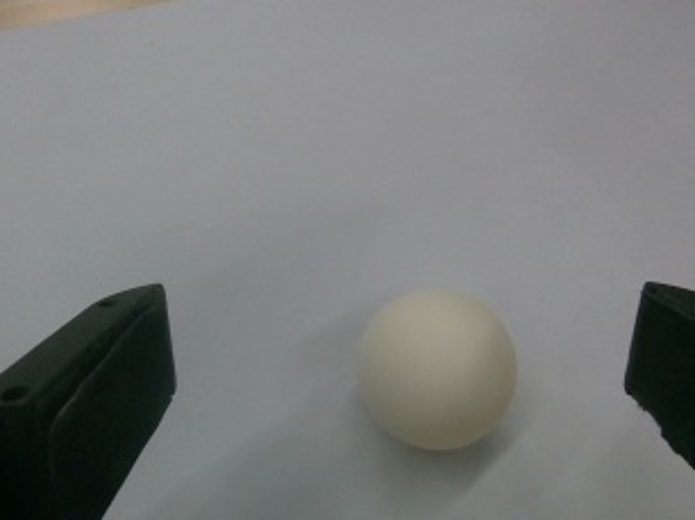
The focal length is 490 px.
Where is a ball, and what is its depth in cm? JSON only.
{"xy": [439, 368], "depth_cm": 11.1}
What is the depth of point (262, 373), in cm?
14.5
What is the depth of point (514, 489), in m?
0.129
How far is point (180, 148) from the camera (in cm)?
21.0
